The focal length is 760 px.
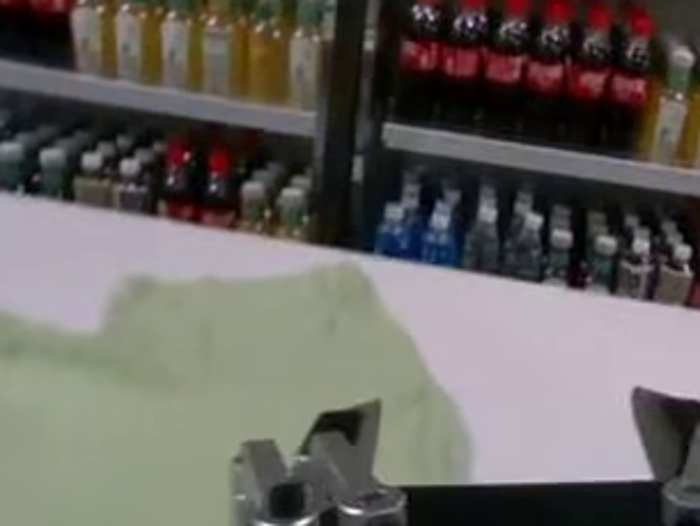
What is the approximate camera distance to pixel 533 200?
1428 millimetres

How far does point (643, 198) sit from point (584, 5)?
1.325 feet

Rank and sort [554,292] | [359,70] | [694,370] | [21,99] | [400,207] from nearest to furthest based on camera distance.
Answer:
[694,370]
[554,292]
[359,70]
[400,207]
[21,99]

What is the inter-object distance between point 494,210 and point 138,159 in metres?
0.640

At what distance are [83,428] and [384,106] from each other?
3.116 ft

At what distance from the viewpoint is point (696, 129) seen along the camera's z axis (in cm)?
117.3

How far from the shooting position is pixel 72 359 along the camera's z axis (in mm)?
447

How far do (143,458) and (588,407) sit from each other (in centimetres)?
24.1

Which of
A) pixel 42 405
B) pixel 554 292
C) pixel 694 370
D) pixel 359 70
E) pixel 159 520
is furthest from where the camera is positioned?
pixel 359 70

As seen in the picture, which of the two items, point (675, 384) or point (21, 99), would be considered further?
point (21, 99)

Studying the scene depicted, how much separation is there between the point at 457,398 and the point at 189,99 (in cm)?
98.3

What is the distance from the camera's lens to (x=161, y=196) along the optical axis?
55.01 inches

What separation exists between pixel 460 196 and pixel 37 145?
30.24 inches

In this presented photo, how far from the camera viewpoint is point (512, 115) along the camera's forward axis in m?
1.249

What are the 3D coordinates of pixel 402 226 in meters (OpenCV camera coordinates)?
(0.096, -0.064, 1.332)

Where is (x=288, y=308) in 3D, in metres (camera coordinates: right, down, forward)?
(-0.038, 0.030, 0.514)

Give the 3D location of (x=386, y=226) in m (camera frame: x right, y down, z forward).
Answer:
(0.068, -0.064, 1.329)

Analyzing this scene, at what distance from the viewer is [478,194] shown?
1.420m

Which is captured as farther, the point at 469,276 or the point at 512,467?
the point at 469,276

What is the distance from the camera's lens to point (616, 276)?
4.181ft

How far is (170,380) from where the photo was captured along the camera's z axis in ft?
1.429

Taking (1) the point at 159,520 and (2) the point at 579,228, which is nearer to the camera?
(1) the point at 159,520

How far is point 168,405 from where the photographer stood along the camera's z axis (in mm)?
414
